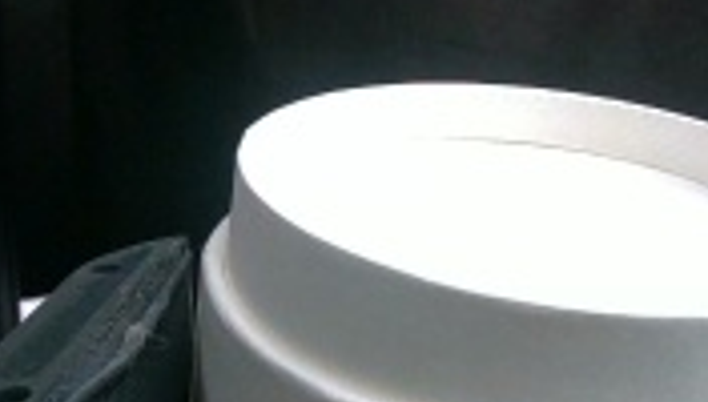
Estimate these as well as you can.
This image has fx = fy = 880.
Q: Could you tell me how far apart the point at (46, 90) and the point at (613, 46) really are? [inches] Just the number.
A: 37.2
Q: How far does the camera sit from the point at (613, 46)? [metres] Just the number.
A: 1.187
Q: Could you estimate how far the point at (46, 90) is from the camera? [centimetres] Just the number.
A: 154.4
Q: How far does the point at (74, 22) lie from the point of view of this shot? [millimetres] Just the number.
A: 1518
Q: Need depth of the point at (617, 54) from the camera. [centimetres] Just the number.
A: 118.7
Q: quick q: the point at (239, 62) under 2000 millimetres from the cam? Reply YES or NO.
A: YES
